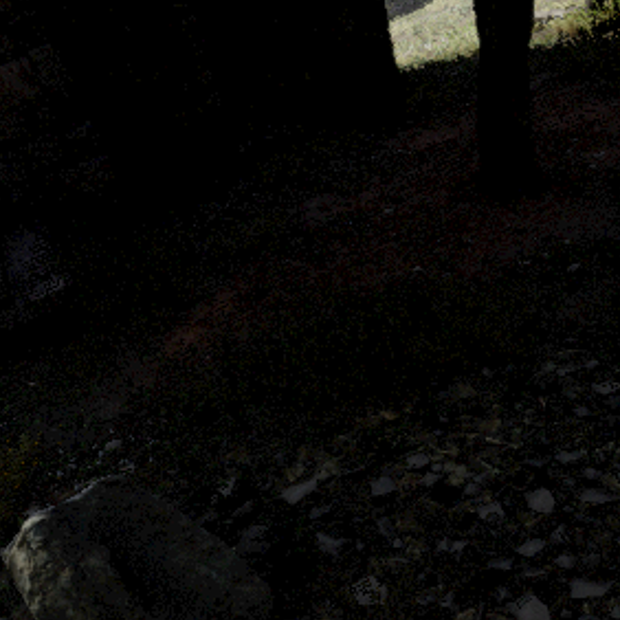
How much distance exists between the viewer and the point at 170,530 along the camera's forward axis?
3.07 m

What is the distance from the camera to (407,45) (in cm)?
1695

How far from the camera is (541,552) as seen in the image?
10.1ft

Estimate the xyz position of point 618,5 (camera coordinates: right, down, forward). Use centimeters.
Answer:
(496, -474, 1208)

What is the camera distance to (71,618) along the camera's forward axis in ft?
8.82

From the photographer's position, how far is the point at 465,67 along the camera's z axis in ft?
41.3

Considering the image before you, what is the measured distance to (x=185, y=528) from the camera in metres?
3.10

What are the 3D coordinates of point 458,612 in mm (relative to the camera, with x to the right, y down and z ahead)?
(656, 1350, 2940)

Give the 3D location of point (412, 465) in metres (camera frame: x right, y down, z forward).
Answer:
(0.58, 0.90, 3.87)

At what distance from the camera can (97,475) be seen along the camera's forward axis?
4.59m

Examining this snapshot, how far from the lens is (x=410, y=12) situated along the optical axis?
791 inches

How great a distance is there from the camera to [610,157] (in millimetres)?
7269
